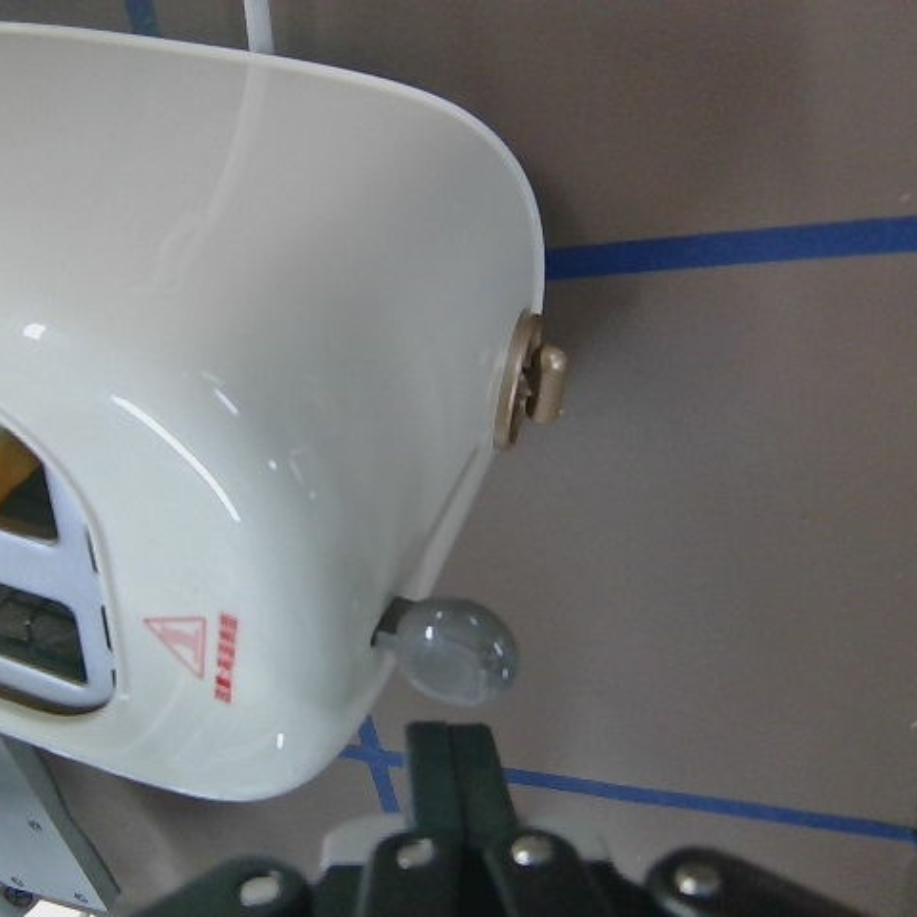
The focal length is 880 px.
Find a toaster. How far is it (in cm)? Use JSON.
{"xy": [235, 281], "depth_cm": 15.6}
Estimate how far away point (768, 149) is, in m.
0.23
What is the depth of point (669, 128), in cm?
23.7
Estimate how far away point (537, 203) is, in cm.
26.0
